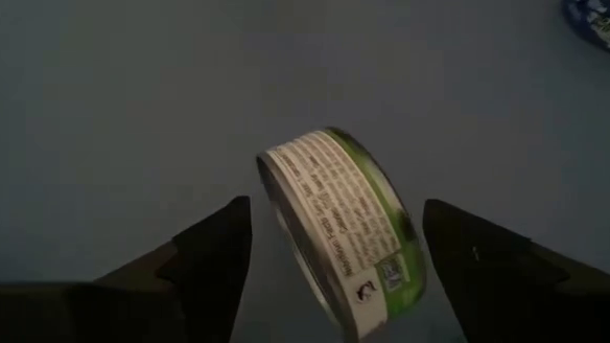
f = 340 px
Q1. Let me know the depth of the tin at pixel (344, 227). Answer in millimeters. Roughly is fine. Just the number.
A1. 108

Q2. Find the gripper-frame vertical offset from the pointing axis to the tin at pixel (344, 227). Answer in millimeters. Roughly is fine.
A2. 3 down

